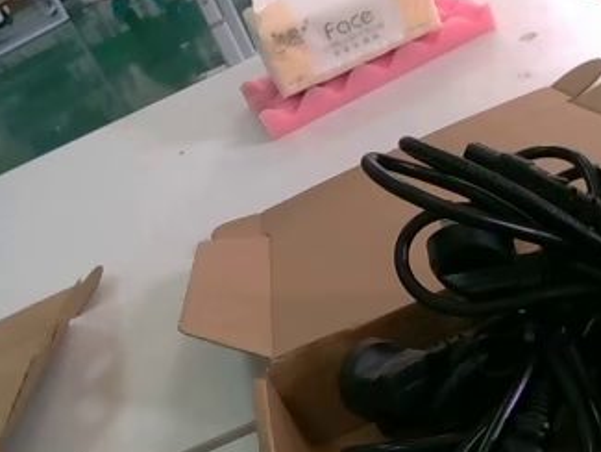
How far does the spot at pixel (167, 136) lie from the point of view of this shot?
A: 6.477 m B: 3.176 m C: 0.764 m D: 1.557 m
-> C
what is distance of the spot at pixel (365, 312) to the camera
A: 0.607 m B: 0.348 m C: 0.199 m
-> B
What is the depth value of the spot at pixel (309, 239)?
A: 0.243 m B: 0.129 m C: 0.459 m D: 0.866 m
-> C
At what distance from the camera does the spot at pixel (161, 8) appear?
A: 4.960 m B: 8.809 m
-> A
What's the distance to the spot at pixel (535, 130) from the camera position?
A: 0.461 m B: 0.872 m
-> A
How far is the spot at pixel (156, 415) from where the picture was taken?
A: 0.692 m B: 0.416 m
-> B
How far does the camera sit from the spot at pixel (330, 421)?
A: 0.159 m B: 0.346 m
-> B
